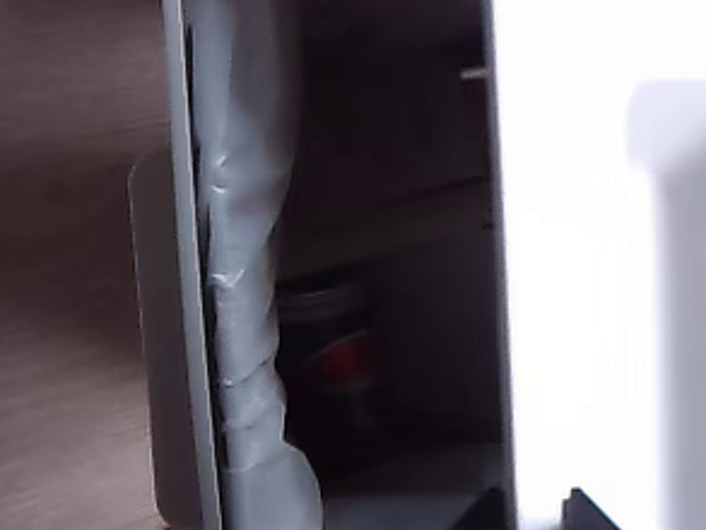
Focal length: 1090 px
### Need to know how much deeper the point at 85,434 is than the point at 208,398.
A) 116.1 centimeters
B) 38.9 centimeters
C) 67.2 centimeters
C

### Estimate depth: the point at 572,492.
A) 8.7 centimeters
B) 17.7 centimeters
C) 12.4 centimeters
D) 6.0 centimeters
C

### Distance of the point at 646,273 from the lens?
A) 7.9 centimeters
B) 15.1 centimeters
C) 29.0 centimeters
B

